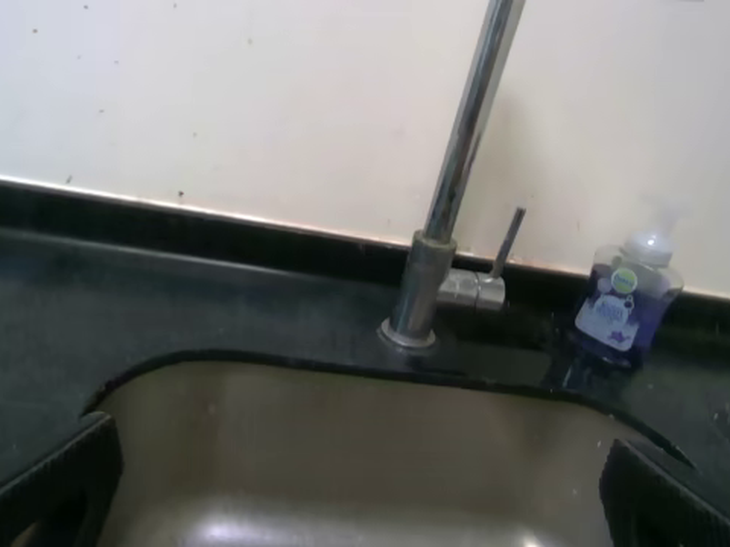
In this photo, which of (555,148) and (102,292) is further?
(555,148)

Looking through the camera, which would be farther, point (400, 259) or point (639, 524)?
point (400, 259)

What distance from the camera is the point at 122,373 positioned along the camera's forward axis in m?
0.32

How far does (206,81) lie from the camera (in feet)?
1.39

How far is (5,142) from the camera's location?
434 mm

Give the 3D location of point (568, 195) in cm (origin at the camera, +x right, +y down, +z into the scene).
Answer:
(20.0, -7.7, 49.2)

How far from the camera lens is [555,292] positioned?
1.708ft

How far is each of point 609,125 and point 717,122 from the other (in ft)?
0.35

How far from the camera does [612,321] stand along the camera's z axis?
448 mm

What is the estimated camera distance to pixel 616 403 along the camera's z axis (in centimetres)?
40.1

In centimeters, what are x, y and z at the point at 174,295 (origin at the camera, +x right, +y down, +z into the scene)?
(-15.9, 1.8, 41.4)

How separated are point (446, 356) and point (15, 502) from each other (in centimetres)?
36.4

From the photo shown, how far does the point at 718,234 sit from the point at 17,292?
0.66 meters

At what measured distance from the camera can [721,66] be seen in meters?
0.45

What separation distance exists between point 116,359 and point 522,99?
393 mm

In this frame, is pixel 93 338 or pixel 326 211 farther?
pixel 326 211

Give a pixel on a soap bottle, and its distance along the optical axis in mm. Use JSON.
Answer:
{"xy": [624, 297], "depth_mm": 437}

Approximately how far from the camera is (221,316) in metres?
0.40

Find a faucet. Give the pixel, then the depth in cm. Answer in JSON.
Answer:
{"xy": [463, 167], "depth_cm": 36.6}
